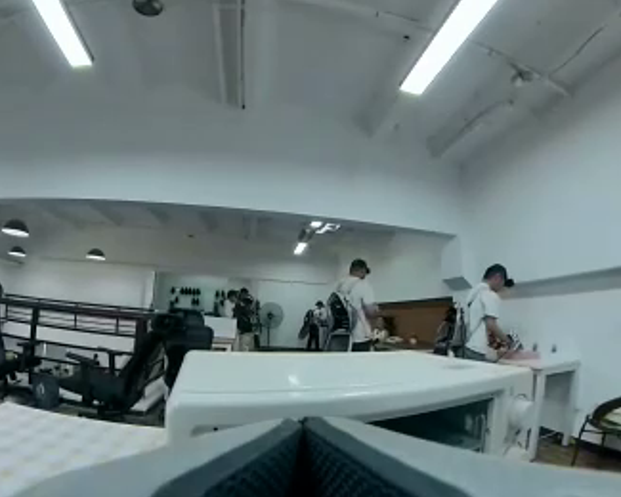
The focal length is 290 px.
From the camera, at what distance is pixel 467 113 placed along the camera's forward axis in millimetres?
2860

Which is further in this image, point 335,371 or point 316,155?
point 316,155

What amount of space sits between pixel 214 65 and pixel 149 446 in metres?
3.308

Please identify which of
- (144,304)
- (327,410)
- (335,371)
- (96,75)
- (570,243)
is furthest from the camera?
(144,304)

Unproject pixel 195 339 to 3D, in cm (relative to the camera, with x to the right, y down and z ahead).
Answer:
(-95.9, 74.8, 221.9)

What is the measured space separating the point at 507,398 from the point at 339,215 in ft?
9.518

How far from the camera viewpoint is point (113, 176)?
107.32 inches

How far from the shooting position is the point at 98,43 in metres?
2.208

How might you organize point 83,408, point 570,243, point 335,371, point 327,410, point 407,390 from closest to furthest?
point 327,410, point 407,390, point 335,371, point 83,408, point 570,243

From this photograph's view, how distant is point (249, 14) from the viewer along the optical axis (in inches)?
79.77

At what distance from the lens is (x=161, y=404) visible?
8.279 feet

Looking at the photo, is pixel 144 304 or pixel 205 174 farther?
pixel 144 304

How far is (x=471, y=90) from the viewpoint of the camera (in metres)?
2.590

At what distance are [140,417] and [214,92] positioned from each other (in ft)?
11.458

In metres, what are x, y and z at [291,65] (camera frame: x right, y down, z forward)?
(-0.180, -1.837, 2.675)

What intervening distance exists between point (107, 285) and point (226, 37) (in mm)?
4388

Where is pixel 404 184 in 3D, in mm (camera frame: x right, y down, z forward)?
(1117, -778, 3367)

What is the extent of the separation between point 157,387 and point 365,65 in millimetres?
4079

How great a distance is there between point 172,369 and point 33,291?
4.420 meters

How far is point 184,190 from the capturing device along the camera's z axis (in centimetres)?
284.9

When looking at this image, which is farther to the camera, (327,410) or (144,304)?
(144,304)

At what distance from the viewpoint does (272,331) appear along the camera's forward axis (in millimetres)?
4777

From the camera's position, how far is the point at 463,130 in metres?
2.935
